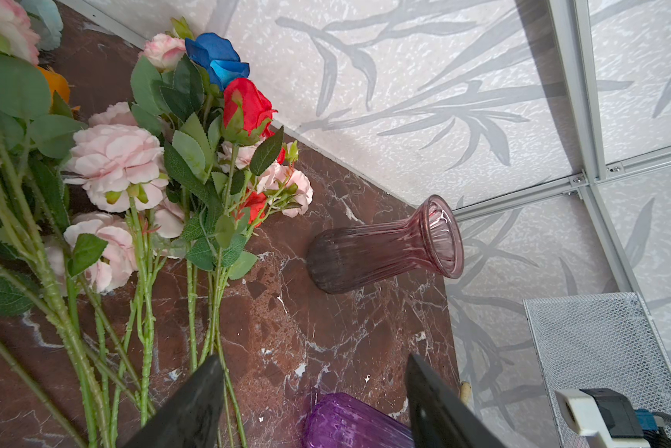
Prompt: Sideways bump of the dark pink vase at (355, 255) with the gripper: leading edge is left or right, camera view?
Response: right

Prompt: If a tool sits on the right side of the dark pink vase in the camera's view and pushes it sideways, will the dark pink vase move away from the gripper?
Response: no

